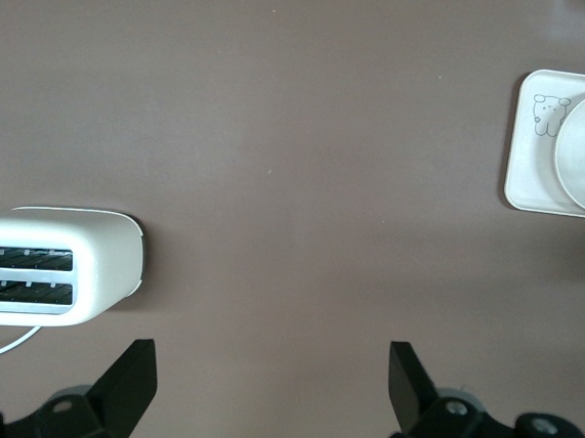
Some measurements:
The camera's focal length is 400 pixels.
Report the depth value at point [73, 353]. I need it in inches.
25.3 in

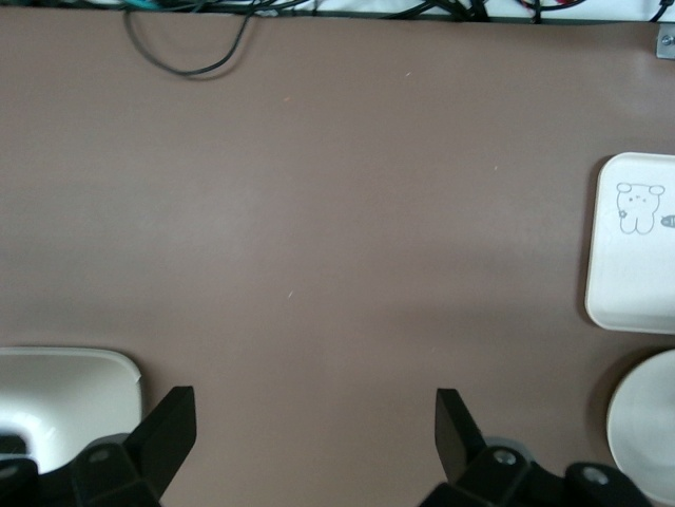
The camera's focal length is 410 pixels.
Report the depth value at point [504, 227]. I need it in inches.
20.3 in

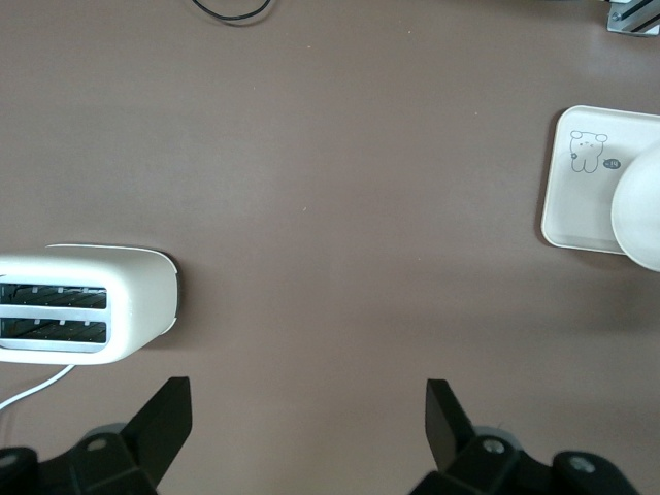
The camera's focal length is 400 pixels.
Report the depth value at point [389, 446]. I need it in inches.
25.9 in

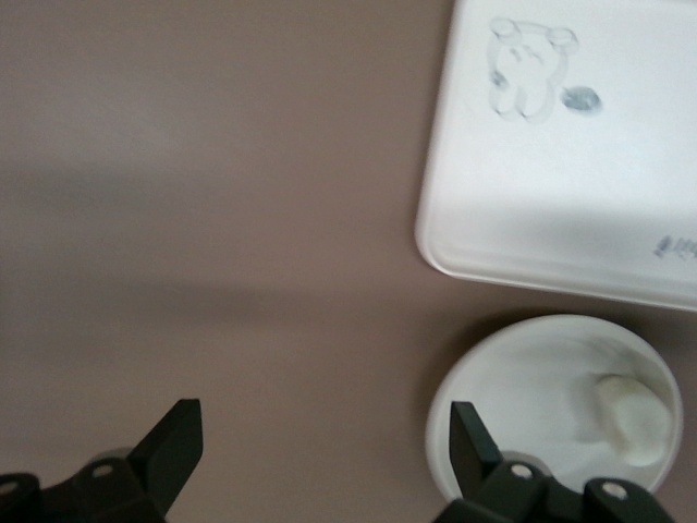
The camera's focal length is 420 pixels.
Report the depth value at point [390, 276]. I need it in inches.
13.1 in

